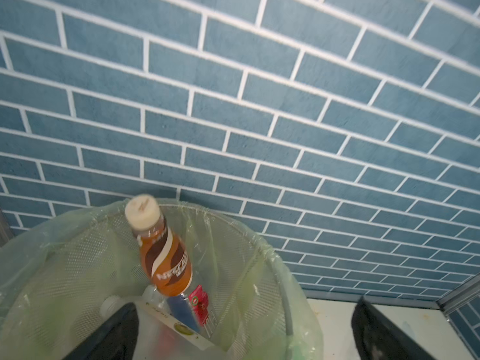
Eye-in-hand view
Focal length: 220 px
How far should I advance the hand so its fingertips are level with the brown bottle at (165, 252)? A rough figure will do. To be level with the brown bottle at (165, 252), the gripper must still advance 143 mm.
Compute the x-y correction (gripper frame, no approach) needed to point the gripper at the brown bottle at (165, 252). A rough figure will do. The alignment correction needed for the brown bottle at (165, 252) in the gripper frame is 93 mm to the left and 99 mm down.
